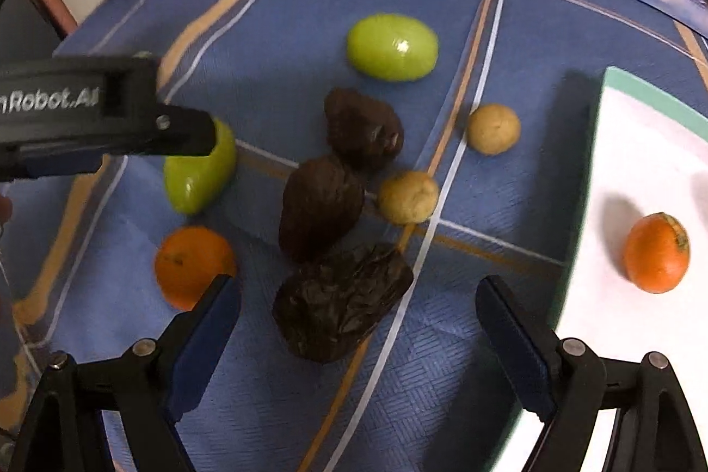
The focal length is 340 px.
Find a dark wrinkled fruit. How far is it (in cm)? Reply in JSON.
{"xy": [328, 307], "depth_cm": 10.7}
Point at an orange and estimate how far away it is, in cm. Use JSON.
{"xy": [189, 260], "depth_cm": 12.3}
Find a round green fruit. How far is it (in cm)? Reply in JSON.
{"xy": [195, 181], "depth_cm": 14.4}
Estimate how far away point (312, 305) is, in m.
0.107
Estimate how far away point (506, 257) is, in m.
0.132
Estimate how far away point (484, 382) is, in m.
0.110
